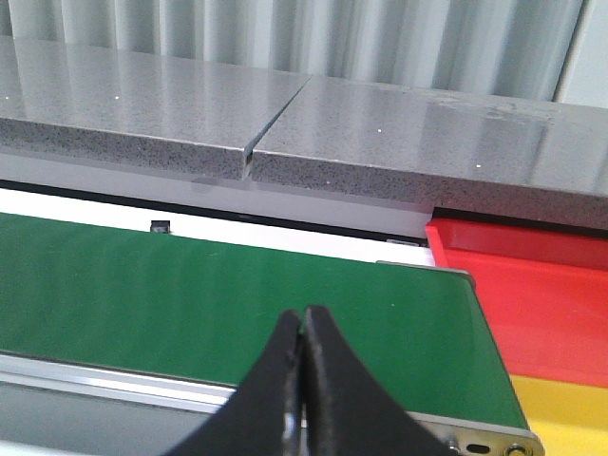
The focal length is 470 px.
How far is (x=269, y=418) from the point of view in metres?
0.069

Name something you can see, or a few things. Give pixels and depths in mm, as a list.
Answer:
- yellow tray [565, 409]: 329 mm
- green belt [189, 303]: 310 mm
- red tray [522, 286]: 493 mm

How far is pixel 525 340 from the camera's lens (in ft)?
1.348

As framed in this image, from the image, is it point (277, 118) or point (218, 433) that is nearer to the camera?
point (218, 433)

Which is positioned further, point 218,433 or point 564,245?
point 564,245

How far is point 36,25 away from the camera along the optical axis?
1015 mm

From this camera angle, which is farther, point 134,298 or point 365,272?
point 365,272

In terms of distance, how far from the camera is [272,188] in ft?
1.825

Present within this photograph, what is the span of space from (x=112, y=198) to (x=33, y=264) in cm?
27.3

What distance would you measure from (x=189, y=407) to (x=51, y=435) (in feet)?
0.314

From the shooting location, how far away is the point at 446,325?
314 mm

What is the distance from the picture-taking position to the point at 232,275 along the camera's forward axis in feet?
1.128

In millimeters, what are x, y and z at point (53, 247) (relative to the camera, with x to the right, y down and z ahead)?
(-186, 23, 355)

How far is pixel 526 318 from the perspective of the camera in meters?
0.440

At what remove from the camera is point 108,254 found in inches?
13.89

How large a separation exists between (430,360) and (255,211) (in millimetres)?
338

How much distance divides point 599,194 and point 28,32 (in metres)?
1.109

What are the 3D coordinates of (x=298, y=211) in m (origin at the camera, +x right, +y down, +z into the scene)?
(-0.003, -0.007, 0.569)
